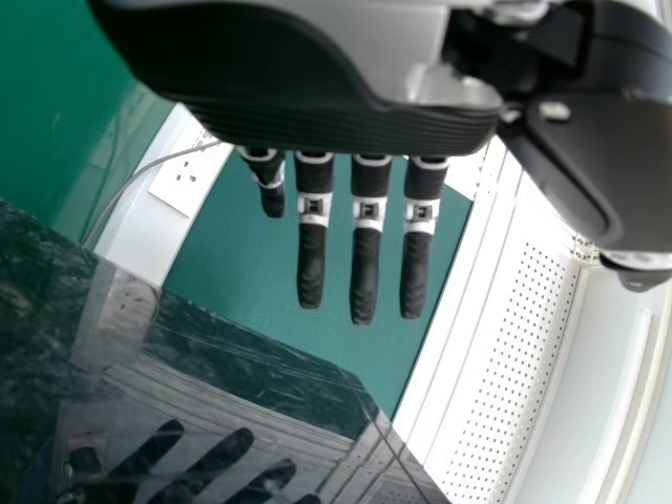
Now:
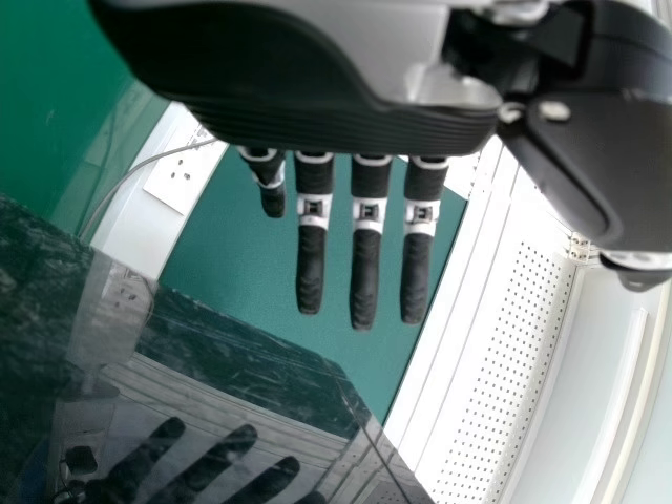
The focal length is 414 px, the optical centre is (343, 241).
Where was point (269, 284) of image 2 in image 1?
[275, 286]
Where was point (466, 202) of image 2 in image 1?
[472, 202]
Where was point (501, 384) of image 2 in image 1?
[506, 385]
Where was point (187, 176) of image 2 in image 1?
[192, 179]
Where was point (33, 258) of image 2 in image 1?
[46, 276]
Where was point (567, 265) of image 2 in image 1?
[571, 265]
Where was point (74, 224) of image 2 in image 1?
[79, 227]
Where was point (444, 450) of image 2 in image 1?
[449, 452]
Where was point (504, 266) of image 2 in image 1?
[509, 267]
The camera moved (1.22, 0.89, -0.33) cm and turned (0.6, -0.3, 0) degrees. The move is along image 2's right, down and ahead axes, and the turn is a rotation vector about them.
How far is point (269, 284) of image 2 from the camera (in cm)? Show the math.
In image 1: (275, 286)
Lens distortion: small
With the camera's turn undone = (275, 286) rotated by (-0.6, 0.3, 0) degrees = (277, 290)
Disparity in x = 277 - 269 = 8 px, too small to triangulate
Estimated depth ≈ 56.1 cm
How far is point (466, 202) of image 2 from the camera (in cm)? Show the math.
In image 1: (472, 202)
Lens distortion: small
With the camera's turn undone = (472, 202) rotated by (-0.6, 0.3, 0) degrees = (474, 206)
Disparity in x = 474 - 466 = 8 px, too small to triangulate
Estimated depth ≈ 64.7 cm
